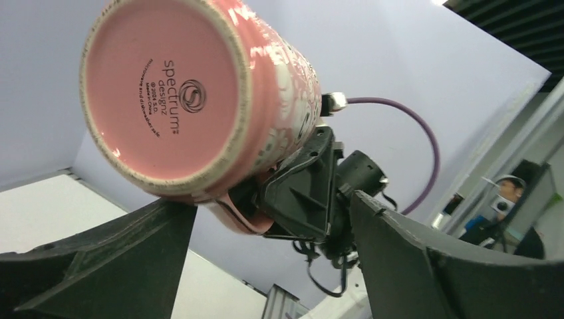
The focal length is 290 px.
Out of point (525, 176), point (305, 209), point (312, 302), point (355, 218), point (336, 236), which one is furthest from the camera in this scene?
point (312, 302)

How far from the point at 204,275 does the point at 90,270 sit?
2.584 feet

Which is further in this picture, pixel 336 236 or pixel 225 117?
pixel 336 236

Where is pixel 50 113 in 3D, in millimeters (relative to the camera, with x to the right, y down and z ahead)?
(-584, -125, 722)

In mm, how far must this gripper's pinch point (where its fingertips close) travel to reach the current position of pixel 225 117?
57

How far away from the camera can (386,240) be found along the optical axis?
0.318 ft

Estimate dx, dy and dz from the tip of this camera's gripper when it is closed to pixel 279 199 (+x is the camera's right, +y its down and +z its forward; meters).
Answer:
(0.004, 0.007, 0.045)

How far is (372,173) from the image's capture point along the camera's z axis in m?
0.33

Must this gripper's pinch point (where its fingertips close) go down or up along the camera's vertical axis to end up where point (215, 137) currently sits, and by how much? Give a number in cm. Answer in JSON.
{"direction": "up", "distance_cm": 2.6}

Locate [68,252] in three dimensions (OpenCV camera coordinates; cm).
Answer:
(-5.0, 2.1, 6.7)

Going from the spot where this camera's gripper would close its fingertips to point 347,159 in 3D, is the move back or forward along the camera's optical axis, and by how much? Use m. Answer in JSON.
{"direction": "forward", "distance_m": 0.192}

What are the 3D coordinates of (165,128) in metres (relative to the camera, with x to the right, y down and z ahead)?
(-0.045, -0.013, 0.111)

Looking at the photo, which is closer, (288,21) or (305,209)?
(305,209)

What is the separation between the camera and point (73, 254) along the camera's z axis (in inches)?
2.59

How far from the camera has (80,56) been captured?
2.313ft

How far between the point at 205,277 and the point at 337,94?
0.66 m

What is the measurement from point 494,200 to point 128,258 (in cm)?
85.5

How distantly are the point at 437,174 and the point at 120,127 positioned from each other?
90.5 cm

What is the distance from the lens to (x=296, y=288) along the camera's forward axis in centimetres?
89.9

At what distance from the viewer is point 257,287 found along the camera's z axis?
90.0 centimetres

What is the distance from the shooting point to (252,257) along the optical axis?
2.908 ft

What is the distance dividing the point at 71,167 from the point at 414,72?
1076mm

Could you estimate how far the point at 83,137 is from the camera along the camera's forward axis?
88.1cm

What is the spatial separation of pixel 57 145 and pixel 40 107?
151 mm

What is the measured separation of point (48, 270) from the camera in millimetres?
57

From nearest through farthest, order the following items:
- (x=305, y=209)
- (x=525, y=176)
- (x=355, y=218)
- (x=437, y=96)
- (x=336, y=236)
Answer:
(x=355, y=218) < (x=305, y=209) < (x=336, y=236) < (x=525, y=176) < (x=437, y=96)

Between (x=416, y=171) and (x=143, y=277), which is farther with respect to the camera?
(x=416, y=171)
